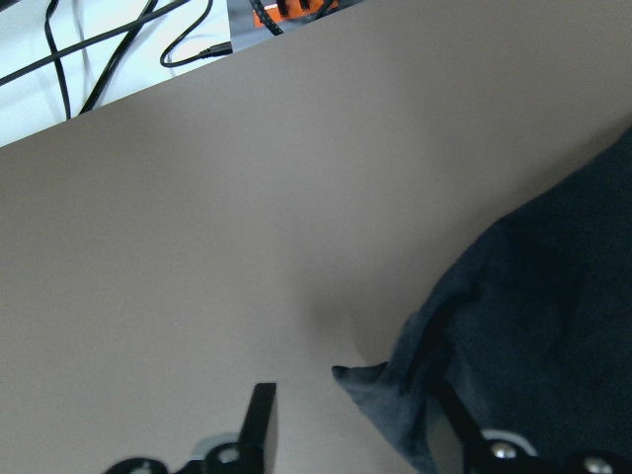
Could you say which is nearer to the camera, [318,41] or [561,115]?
[561,115]

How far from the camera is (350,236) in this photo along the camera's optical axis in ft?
0.754

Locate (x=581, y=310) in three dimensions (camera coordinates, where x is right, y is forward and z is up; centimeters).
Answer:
(10.9, 18.9, -2.9)

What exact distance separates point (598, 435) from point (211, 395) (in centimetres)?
16.4

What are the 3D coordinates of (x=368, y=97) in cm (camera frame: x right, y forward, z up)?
(2.9, 25.5, 7.9)

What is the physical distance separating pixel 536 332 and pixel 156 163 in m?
0.217

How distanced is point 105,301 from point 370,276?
14.3 cm

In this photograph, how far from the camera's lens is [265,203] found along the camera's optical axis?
246mm

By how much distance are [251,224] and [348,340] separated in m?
0.080

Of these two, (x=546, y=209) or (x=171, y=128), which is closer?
(x=546, y=209)

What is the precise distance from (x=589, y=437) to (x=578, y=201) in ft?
0.320

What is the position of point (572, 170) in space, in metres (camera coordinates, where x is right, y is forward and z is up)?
(0.122, 0.220, 0.033)

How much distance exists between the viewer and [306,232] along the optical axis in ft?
0.772

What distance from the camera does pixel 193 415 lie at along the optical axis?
0.716ft

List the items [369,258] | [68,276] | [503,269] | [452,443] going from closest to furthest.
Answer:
[452,443], [503,269], [369,258], [68,276]

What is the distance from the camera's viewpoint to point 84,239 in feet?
0.860

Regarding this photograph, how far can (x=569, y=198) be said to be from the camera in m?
0.205

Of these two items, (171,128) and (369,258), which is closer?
(369,258)

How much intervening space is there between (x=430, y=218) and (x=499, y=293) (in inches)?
1.96

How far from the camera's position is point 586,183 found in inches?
8.16

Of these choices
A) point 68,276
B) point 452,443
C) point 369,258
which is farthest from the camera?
point 68,276

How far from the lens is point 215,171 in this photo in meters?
0.259

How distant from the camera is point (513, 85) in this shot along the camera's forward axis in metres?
0.239
